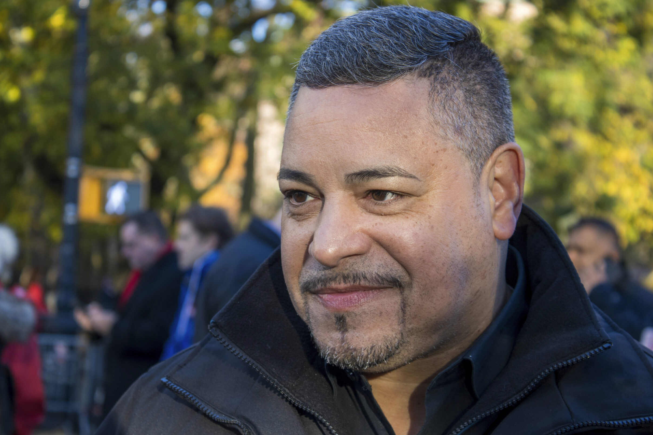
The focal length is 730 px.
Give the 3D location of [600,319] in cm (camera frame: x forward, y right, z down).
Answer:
(174, 65, 24)

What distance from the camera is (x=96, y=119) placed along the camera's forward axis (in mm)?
11297

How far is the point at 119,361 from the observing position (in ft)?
18.4

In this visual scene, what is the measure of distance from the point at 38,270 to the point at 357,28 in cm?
1277

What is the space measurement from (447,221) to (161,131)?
33.0 feet

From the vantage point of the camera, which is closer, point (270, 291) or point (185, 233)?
point (270, 291)

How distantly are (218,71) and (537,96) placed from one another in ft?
18.0

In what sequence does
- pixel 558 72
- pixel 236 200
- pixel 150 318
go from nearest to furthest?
pixel 150 318, pixel 558 72, pixel 236 200

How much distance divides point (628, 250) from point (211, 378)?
1785 cm

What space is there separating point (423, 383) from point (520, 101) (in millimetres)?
9256

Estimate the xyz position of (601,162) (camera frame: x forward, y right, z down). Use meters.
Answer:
(14.10, 5.26, -1.06)

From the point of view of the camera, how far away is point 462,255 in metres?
1.64

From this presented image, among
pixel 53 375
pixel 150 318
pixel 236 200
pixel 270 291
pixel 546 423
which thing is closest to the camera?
pixel 546 423

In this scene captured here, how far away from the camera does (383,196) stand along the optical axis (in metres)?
1.61

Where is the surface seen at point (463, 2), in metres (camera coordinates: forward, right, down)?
(9.59, 1.79, -2.81)

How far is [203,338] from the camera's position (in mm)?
1909

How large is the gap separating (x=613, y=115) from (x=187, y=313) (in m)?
9.73

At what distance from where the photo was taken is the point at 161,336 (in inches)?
217

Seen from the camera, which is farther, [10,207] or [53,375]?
[10,207]

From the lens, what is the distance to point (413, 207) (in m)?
1.61

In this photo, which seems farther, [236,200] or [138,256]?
[236,200]

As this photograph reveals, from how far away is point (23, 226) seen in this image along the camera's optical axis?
66.1 ft

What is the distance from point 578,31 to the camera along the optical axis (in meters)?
10.2
